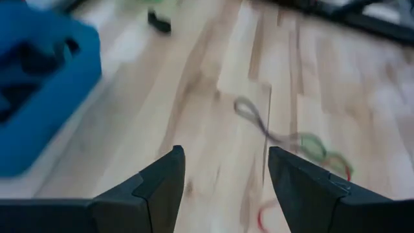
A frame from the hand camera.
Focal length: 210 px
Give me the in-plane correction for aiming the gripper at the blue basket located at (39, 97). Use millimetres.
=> Left: 164 millimetres / up: 9 millimetres
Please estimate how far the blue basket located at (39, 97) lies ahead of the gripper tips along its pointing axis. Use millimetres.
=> About 86 millimetres
